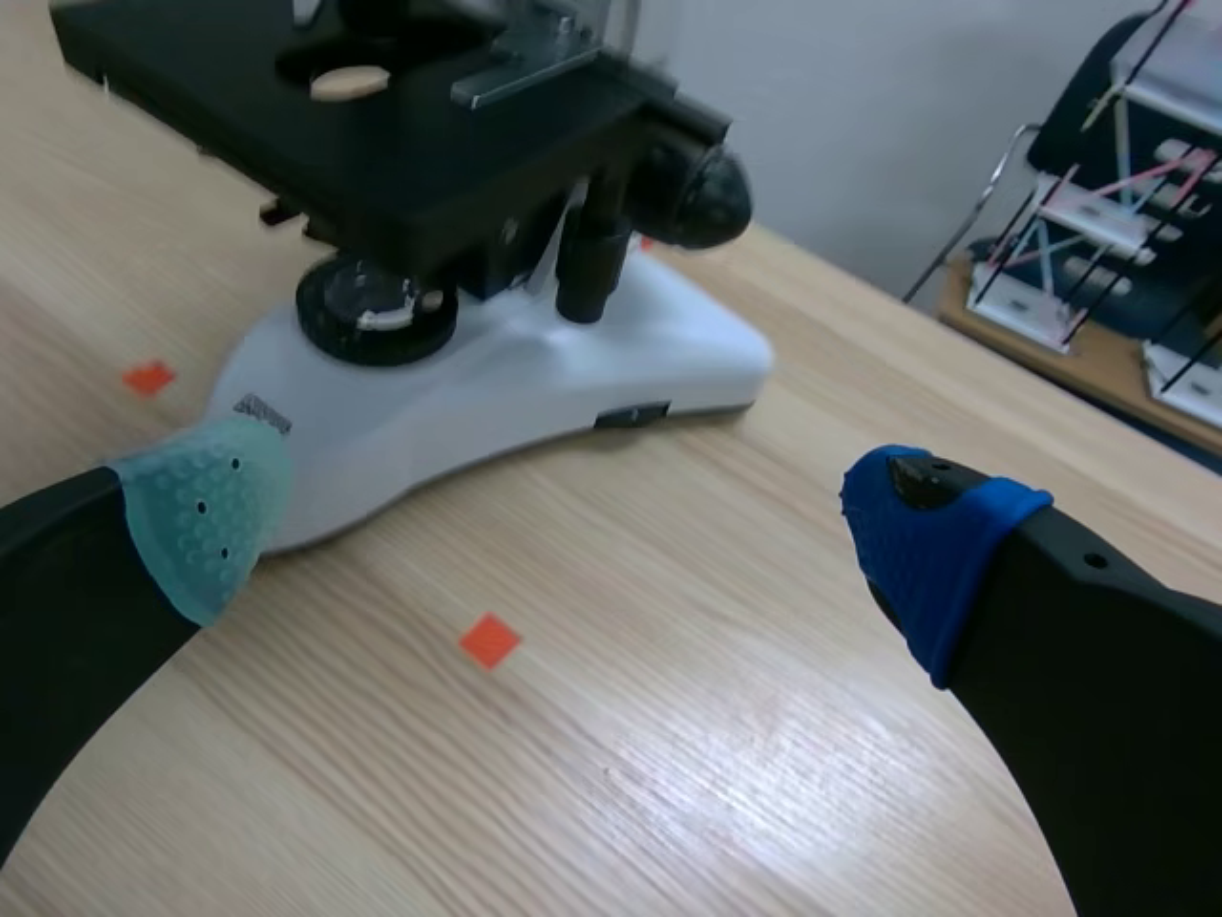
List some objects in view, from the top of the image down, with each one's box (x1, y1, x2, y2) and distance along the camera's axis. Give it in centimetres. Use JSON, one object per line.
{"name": "black and white microscope", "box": [53, 0, 773, 550], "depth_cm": 19.8}
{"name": "orange square sticker", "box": [122, 361, 176, 397], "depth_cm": 35.6}
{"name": "orange square sticker", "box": [460, 613, 521, 671], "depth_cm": 31.0}

